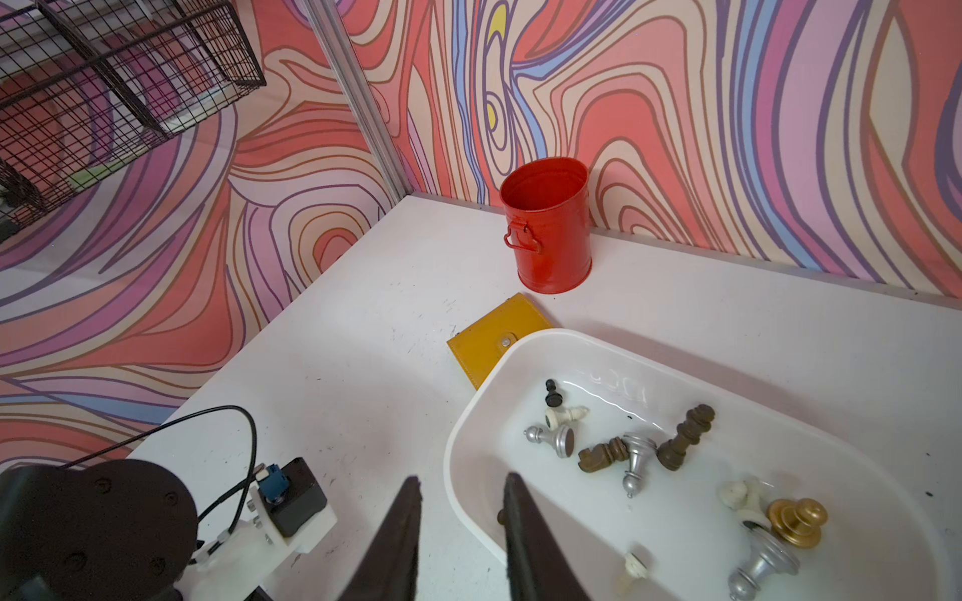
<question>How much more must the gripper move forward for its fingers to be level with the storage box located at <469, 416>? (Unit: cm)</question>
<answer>14.6 cm</answer>
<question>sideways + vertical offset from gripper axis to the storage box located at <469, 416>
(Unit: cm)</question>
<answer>right by 0.2 cm, down by 11.7 cm</answer>
